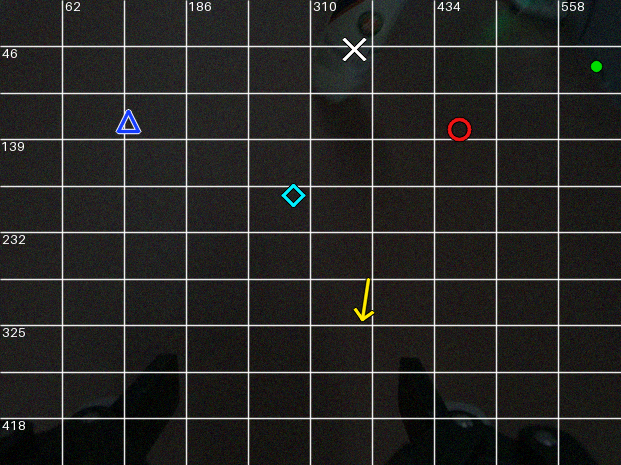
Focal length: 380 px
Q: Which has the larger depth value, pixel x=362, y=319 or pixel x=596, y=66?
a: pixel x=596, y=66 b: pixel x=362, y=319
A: a
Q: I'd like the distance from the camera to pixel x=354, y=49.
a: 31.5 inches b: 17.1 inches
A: b
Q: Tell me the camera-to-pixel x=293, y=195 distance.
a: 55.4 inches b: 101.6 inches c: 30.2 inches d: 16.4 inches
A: d
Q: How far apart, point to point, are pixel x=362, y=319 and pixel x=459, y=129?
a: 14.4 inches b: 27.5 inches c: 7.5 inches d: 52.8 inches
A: a
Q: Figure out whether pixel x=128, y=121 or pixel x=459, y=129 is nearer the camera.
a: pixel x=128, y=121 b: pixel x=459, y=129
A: a
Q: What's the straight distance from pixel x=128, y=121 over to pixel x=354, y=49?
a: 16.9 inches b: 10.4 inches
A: b
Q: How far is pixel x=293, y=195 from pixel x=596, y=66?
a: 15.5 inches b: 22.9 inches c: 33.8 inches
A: c
